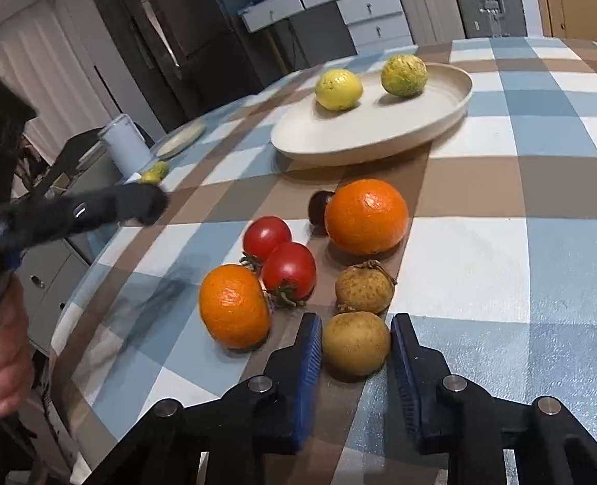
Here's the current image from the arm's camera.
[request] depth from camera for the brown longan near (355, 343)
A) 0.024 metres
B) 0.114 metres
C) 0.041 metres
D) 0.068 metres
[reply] B
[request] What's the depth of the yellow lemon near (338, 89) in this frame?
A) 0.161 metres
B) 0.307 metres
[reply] B
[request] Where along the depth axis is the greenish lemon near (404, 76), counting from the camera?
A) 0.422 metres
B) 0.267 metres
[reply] B
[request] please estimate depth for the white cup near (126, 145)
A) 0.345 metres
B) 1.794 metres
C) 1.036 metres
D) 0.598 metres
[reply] C
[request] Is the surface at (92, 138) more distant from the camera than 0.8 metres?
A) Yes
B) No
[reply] A
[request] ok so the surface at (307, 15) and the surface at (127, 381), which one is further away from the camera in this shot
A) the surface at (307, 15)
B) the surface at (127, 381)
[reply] A
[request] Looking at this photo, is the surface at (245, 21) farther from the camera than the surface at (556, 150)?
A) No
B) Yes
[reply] B
